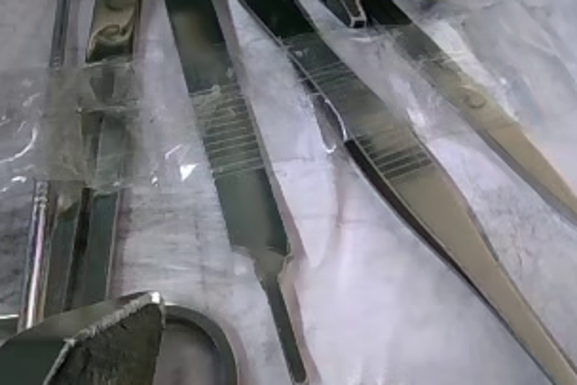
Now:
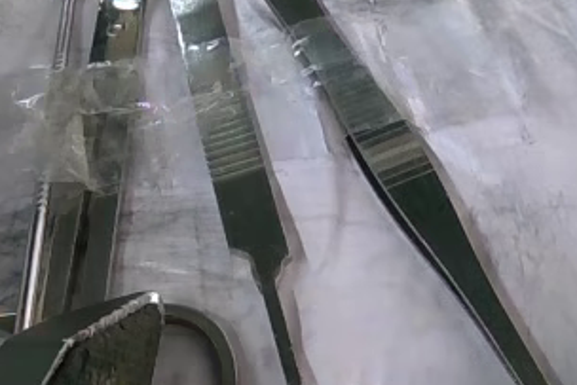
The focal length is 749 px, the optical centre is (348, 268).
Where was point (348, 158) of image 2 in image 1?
[346, 160]
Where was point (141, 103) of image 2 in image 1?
[138, 101]
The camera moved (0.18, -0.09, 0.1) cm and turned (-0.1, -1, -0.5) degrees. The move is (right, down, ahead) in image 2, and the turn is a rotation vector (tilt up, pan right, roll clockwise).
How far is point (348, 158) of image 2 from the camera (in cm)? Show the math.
Match in image 1: (346, 160)
Lens distortion: small
With the camera's turn undone = (346, 160) rotated by (0.1, 1, 0.5) degrees = (360, 159)
Disparity in x = 360 - 348 = 12 px
Pixels from centre = 360 - 348 = 12 px
Depth = (focal length * move right - pixels from centre * move ahead) / disparity = (749 * 0.18 - 12 * 0.1) / 12 = (134.82 - 1.2) / 12 = 133.62 / 12 = 11.1 cm
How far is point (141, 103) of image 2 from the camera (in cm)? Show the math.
Match in image 1: (138, 101)
Lens distortion: small
With the camera's turn undone = (138, 101) rotated by (0.1, 1, 0.5) degrees = (153, 99)
Disparity in x = 153 - 141 = 12 px
Pixels from centre = 153 - 348 = -195 px
Depth = (focal length * move right - pixels from centre * move ahead) / disparity = (749 * 0.18 - (-195) * 0.1) / 12 = (134.82 - (-19.5)) / 12 = 154.32 / 12 = 12.9 cm
